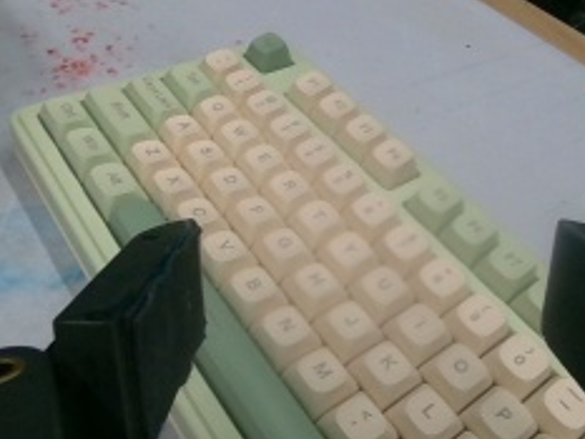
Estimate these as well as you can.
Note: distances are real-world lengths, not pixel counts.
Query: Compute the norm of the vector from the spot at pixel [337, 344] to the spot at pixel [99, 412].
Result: 11.2 centimeters
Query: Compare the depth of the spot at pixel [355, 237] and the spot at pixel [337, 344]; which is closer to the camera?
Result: The spot at pixel [337, 344]
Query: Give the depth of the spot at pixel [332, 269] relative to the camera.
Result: 19.6 centimeters
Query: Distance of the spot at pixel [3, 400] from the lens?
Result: 6.3 centimeters
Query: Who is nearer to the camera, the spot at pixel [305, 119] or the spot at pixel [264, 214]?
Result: The spot at pixel [264, 214]
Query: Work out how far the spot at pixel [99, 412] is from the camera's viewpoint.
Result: 6.9 centimeters
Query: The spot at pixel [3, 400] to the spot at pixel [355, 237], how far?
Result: 15.0 centimeters
